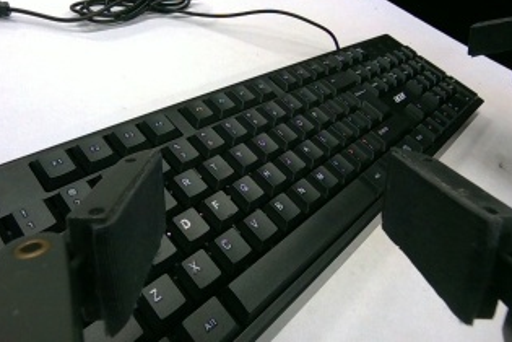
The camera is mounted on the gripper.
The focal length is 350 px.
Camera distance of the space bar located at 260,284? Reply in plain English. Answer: Relative to the camera, the space bar located at 260,284 sits at a depth of 15 centimetres.
